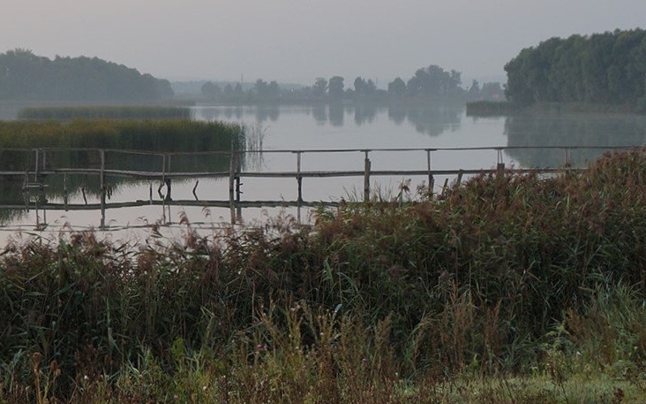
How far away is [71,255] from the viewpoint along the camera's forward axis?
8274 millimetres

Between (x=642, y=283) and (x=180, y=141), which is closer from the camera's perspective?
(x=642, y=283)

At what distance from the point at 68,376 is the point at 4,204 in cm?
2197

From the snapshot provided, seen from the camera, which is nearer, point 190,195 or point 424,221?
point 424,221

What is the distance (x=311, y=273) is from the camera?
9.39 m

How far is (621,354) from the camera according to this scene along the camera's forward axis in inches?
283

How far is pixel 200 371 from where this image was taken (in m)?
6.27

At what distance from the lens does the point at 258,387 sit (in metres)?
4.63

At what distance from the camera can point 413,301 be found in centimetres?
936

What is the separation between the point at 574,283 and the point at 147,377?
525 centimetres

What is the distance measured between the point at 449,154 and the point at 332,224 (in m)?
45.5

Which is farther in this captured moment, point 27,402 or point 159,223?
point 159,223

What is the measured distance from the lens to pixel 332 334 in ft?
21.2

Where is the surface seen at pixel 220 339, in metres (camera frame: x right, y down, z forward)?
(-0.85, 1.13, 8.31)

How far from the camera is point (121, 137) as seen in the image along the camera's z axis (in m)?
40.8

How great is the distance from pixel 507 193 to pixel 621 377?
719cm

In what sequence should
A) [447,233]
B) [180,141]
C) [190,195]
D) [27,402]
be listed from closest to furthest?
1. [27,402]
2. [447,233]
3. [190,195]
4. [180,141]

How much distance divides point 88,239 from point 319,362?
3993 millimetres

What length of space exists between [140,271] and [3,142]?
1194 inches

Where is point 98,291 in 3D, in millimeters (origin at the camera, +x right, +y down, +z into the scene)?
(-1817, 722, 8103)

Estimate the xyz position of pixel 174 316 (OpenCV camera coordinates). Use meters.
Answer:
(-1.23, 0.94, 8.31)

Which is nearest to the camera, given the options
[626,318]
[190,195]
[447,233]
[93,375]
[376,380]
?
[376,380]

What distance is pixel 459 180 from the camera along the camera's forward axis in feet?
46.0
